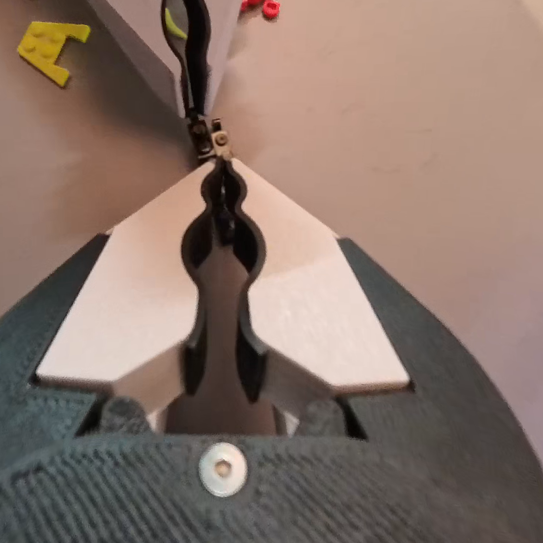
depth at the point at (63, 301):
75 mm
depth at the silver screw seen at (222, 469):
58 mm
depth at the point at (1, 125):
147 mm
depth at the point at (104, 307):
76 mm
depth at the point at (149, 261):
86 mm
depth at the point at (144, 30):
114 mm
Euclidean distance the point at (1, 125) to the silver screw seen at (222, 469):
165 mm
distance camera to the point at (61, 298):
76 mm
